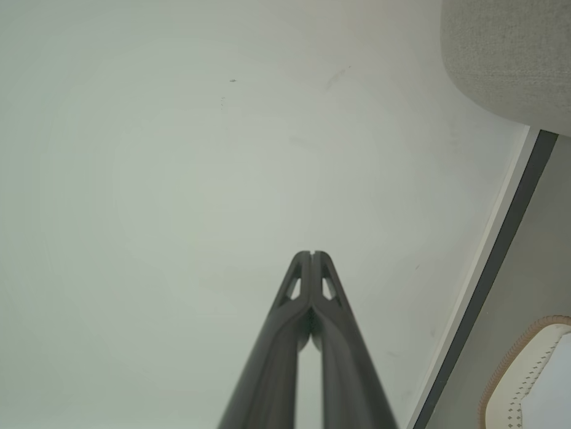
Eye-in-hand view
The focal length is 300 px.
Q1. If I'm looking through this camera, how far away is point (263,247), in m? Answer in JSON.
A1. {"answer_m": 0.632}

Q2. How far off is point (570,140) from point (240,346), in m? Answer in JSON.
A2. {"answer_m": 0.835}

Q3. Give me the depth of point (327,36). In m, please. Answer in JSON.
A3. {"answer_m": 0.481}

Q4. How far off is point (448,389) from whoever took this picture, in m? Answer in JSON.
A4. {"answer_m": 0.782}

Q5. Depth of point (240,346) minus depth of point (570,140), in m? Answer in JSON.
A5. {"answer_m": 0.251}

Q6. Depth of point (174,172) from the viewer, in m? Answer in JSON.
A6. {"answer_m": 0.573}

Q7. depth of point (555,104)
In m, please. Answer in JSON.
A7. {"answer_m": 0.211}

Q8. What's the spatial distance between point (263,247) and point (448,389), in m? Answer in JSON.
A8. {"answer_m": 0.703}

